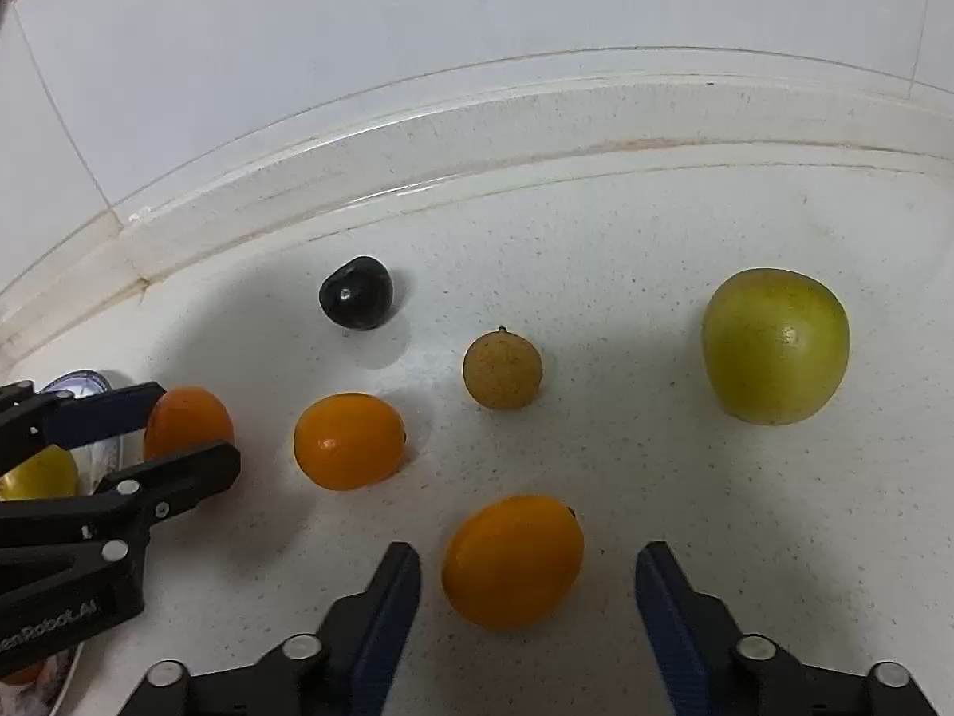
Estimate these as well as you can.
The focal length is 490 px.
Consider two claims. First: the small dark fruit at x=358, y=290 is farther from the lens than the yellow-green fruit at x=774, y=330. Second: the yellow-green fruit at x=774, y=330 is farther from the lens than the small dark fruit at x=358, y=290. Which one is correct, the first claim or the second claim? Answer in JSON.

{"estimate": "the first claim"}

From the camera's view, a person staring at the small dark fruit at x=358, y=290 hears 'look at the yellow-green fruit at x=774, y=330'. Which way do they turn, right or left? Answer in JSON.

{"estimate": "right"}

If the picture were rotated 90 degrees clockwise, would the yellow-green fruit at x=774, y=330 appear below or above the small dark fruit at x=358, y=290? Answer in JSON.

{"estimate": "below"}

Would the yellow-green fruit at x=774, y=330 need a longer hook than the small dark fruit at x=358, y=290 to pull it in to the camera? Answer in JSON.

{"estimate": "no"}

